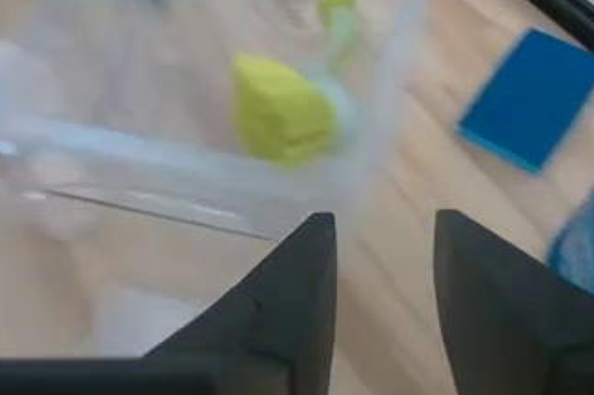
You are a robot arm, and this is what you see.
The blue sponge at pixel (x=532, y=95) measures 6.2 centimeters across.
